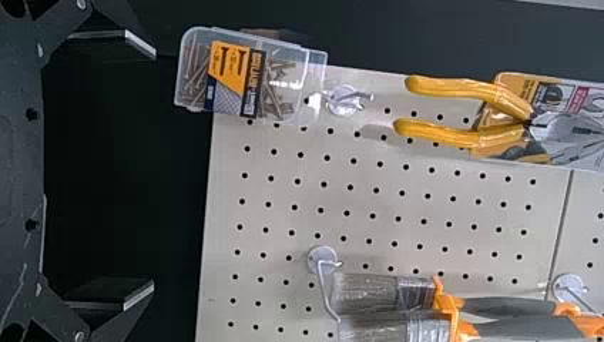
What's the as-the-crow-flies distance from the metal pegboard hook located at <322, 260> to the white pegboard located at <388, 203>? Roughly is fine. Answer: Looks like 10 cm.
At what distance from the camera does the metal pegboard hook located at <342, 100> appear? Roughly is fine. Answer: I'd estimate 33 cm.
